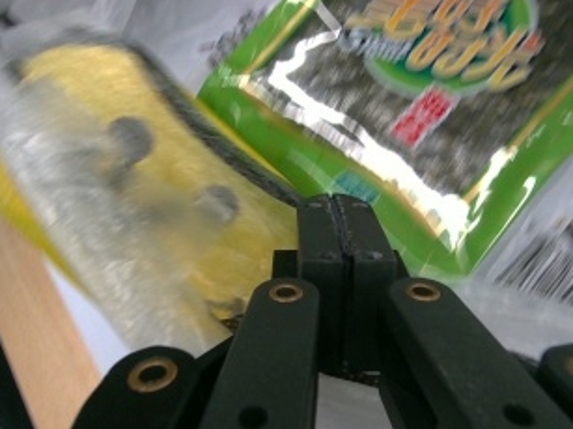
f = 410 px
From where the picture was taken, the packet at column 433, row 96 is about 11.8 centimeters away.
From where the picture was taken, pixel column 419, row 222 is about 10.8 centimeters away.
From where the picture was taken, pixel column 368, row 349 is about 8.1 centimeters away.
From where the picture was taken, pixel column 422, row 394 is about 6.1 centimeters away.
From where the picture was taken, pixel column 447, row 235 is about 10.4 centimeters away.
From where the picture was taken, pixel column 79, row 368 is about 17.5 centimeters away.
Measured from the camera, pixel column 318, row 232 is 8.7 centimeters away.
